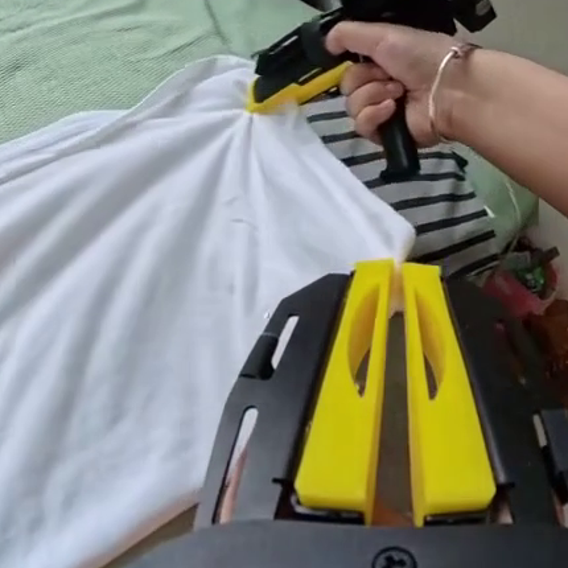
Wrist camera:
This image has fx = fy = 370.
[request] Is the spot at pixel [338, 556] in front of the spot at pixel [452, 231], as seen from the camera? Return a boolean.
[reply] true
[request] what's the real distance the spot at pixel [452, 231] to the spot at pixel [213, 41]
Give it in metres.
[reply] 0.626
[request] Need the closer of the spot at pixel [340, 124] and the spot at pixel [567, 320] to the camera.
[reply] spot at pixel [340, 124]
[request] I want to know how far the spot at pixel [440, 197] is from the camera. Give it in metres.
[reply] 0.557
